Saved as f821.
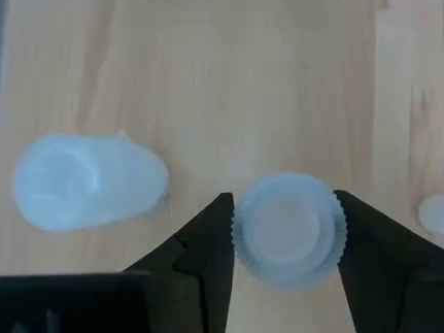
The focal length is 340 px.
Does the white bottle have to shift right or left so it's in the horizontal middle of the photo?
Right.
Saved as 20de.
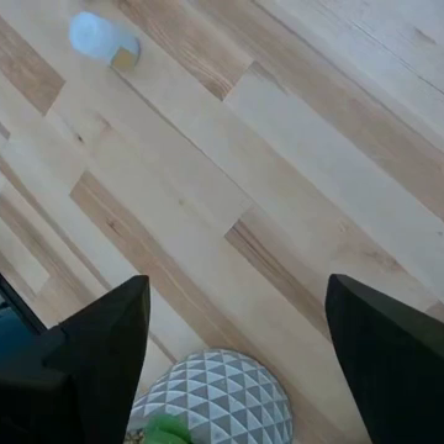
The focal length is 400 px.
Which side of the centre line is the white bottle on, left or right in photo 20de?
Left.
